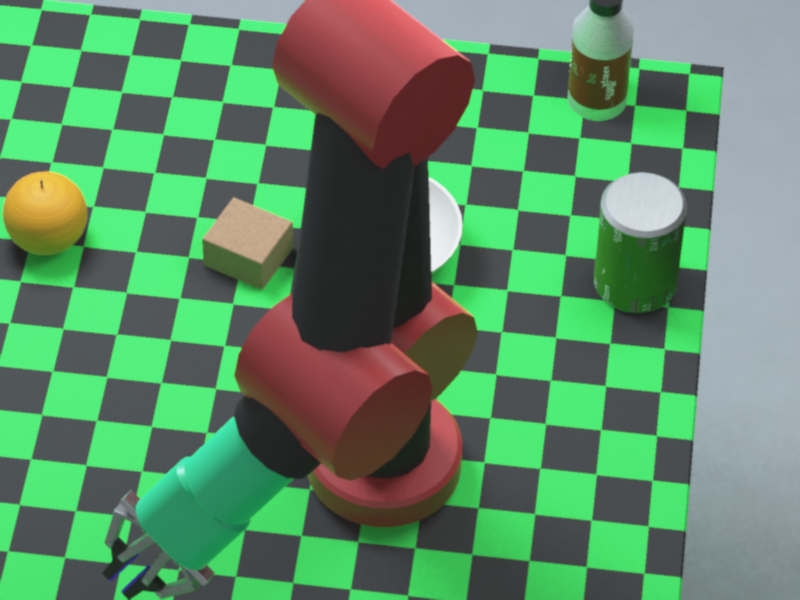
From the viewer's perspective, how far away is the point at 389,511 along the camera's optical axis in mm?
2582

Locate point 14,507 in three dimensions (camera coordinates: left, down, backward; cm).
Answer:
(32.2, 17.3, -261.2)

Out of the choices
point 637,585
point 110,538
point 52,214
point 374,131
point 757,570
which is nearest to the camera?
point 374,131

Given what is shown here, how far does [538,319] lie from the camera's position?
108.13 inches

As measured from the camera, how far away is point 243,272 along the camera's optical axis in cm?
275.8

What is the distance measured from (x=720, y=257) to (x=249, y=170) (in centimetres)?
102.7

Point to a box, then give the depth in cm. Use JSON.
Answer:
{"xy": [247, 243], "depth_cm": 274.9}

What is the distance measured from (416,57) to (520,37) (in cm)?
177.8

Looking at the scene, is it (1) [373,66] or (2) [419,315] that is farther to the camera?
(2) [419,315]

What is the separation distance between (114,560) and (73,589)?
5.89 inches

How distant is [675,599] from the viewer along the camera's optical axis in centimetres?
256.2

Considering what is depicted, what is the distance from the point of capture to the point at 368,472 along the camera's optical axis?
230.9cm

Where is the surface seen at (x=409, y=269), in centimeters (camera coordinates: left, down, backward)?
(-0.7, -2.3, -238.8)

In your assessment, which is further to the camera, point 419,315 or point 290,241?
point 290,241

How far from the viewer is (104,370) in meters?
2.705

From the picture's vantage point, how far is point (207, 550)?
93.45 inches

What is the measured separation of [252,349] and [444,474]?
1.178 feet

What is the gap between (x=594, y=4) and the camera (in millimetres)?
2804
